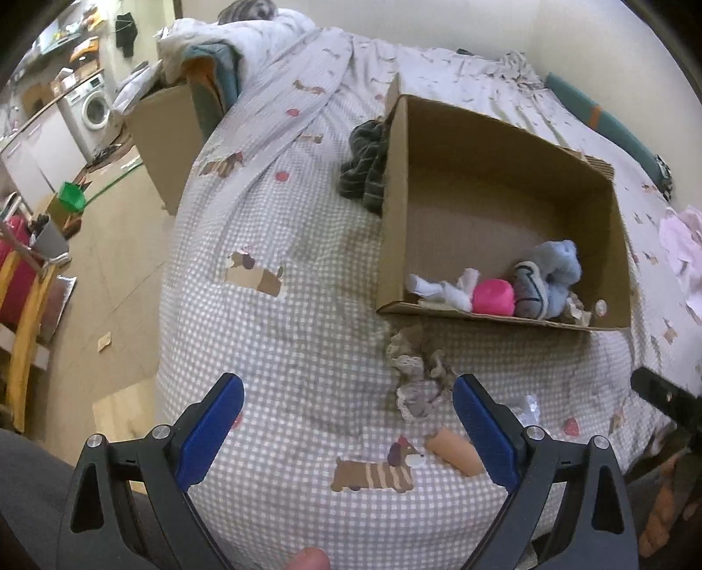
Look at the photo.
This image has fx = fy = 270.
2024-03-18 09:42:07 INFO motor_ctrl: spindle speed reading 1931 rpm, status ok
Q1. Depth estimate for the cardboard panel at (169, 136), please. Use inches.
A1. Roughly 21.0 inches from the viewpoint.

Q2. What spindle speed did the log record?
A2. 1931 rpm

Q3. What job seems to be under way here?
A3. Small fabric items seem to be getting sorted into a box.

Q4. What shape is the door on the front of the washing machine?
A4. Round

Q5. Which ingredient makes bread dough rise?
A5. Yeast

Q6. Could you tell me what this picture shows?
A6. A two-armed gripper reaches over a bed with a checked, dog-patterned cover, where an open cardboard box holds some rolled-up socks or small cloths, with a washing machine in the background.

